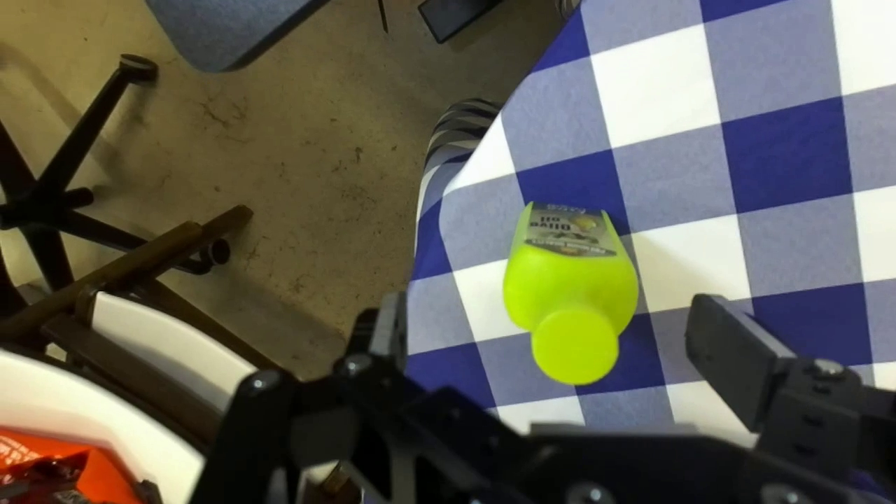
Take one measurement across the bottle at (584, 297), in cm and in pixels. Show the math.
Actual size ~ 3.9 cm
Opposite edges: (503, 277), (634, 310)
Apparent size = sqrt((634 - 503)**2 + (310 - 277)**2) = 135 px
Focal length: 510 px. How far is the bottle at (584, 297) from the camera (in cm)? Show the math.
Distance from the camera = focal length * actual size / apparent size = 510 * 3.9 / 135 = 14.7 cm
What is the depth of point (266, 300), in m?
1.227
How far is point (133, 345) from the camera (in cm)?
74.4
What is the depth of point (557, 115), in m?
0.224
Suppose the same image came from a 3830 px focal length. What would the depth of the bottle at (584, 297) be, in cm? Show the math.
Distance from the camera = focal length * actual size / apparent size = 3830 * 3.9 / 135 = 110.6 cm
